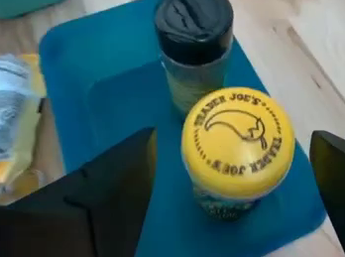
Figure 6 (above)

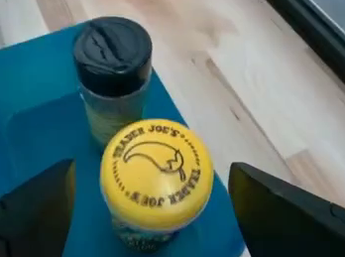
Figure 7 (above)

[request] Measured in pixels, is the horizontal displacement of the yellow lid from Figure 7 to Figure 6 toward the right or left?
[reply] right
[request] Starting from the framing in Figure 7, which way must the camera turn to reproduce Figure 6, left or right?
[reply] left
